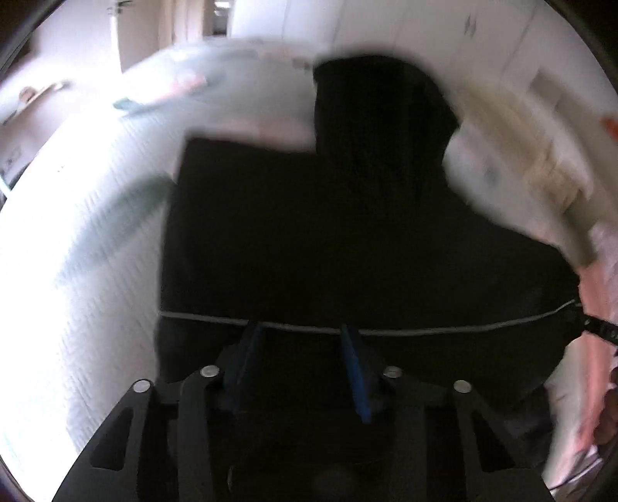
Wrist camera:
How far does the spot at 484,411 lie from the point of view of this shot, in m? 0.048 meters
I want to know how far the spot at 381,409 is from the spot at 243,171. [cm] 20.4 centimeters
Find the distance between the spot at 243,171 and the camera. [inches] 7.8 inches
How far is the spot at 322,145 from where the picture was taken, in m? 0.251 meters
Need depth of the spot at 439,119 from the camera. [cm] 26.9 centimeters
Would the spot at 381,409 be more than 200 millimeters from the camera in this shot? no
